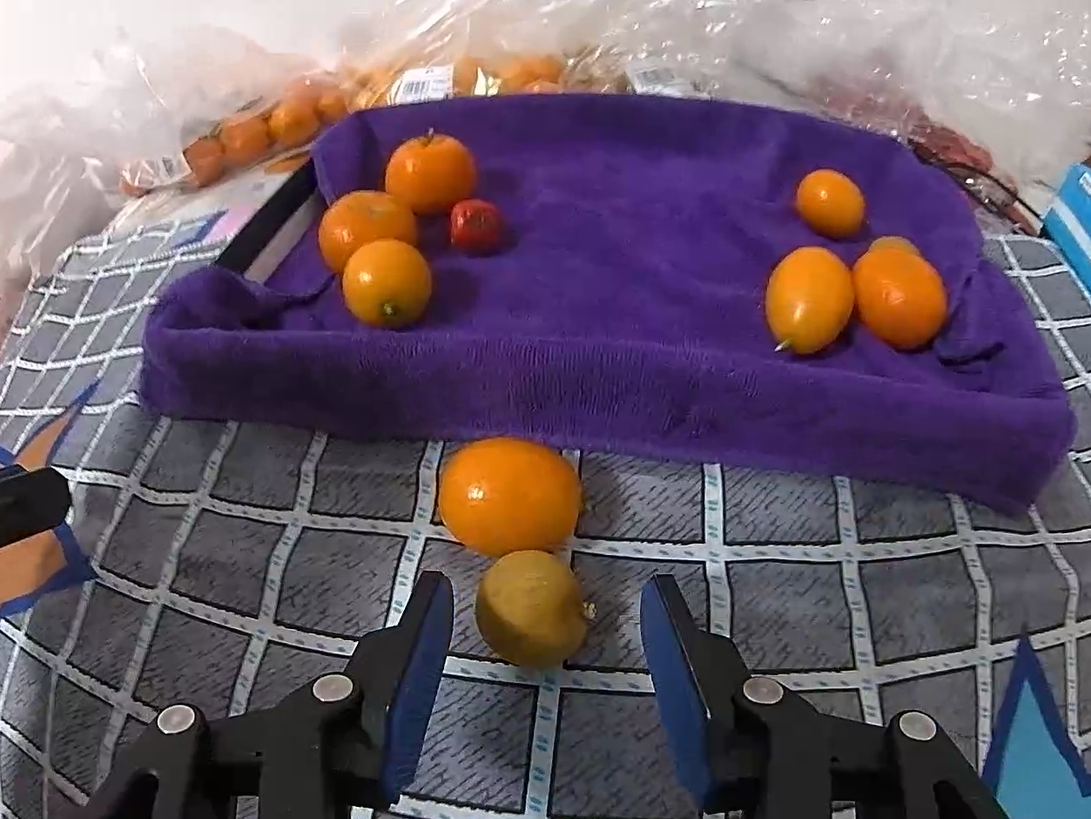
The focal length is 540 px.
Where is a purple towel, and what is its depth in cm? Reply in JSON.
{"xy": [622, 347], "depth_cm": 13.4}
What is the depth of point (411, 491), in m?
0.158
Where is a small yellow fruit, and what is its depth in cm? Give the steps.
Location: (533, 619)
Edges: (474, 610), (588, 610)
Apparent size = 588 - 474 = 114 px
Real size ~ 2.6 cm
Distance from the camera = focal length * real size / apparent size = 540 * 2.6 / 114 = 12.3 cm
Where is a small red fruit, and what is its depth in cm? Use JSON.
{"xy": [476, 225], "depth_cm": 20.2}
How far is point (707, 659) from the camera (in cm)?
8.4
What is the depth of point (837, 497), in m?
0.145
